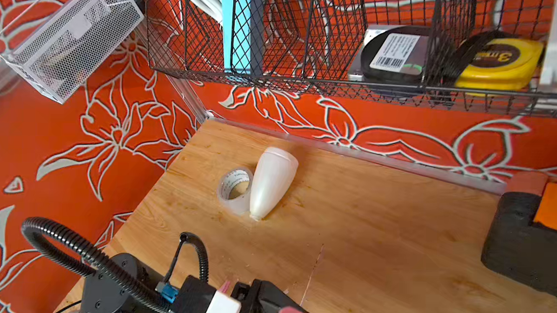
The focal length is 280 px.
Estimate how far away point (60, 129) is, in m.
0.690
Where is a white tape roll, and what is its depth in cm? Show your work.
Position in the image: (239, 174)
Edge pixels: (231, 211), (236, 168)
Size in the image = √((236 − 231)² + (211 − 168)²) = 43 px
Real size ≈ 10.1 cm
Depth = focal length × real size / size in the image = 280 × 10.1 / 43 = 65.8 cm
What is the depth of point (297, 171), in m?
0.635
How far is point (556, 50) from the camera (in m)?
0.184
